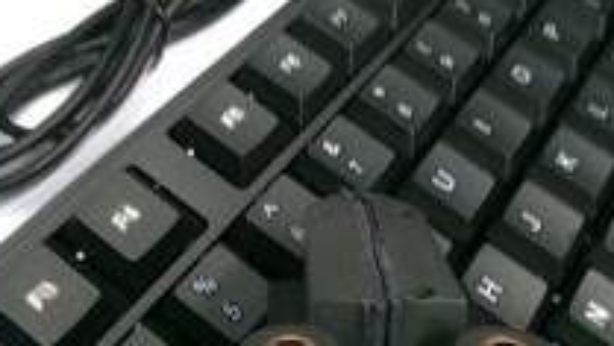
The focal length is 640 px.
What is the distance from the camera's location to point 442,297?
7.3cm

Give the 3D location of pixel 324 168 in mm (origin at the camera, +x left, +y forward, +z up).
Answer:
(-3, 124, 1)

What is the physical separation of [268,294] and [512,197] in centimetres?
5.6

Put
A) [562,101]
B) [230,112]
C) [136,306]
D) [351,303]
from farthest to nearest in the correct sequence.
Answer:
[562,101], [230,112], [136,306], [351,303]

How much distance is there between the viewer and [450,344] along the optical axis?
6.8 cm

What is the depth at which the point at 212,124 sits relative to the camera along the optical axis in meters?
0.12

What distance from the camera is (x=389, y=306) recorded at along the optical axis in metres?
0.07

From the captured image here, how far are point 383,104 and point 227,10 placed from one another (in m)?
0.06

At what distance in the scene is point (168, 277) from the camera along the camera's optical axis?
0.11 meters

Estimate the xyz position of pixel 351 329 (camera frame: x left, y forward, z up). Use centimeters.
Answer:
(-0.5, 7.3, -1.8)

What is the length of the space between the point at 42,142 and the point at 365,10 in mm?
79

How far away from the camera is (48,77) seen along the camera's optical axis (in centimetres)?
14.6

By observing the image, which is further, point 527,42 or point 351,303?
point 527,42

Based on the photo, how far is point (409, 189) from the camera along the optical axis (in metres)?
0.13

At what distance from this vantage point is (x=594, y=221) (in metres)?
0.14

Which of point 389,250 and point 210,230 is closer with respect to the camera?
point 389,250

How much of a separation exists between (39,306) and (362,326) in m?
0.06
